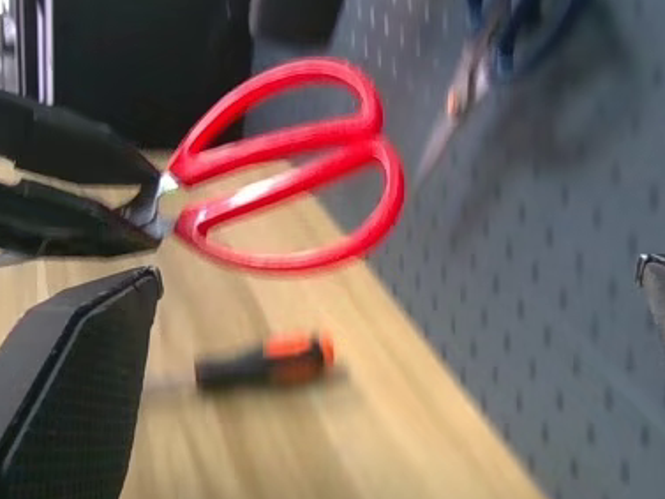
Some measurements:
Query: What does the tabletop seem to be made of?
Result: It seems to be made of light-coloured wood.
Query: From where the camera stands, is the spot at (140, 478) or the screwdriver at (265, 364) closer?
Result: the spot at (140, 478)
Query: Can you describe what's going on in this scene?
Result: A dark gripper is holding a pair of red-handled scissors by the blade end above a workbench. A black and orange handled tool lies on the bench below, and another tool with blue handles hangs on the grey wall to the right. Parts of the view are blurry.
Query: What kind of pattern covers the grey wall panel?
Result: Rows of small, dark slots
